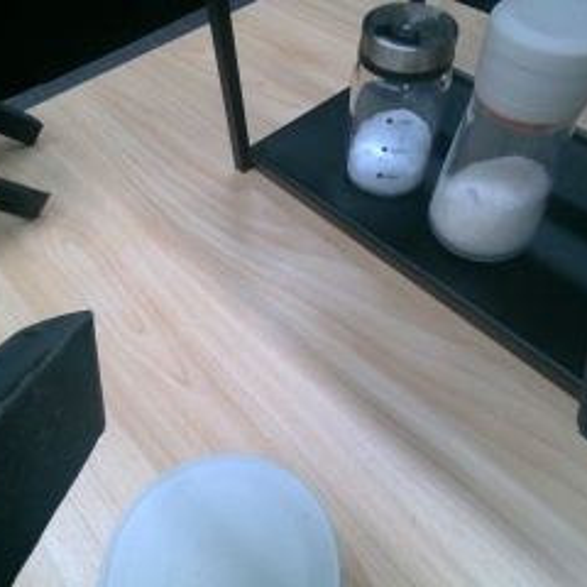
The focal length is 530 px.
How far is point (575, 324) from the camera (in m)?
0.295
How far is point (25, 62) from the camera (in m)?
1.231
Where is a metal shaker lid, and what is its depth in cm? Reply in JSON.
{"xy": [409, 30], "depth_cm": 28.9}
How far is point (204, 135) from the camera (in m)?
0.431
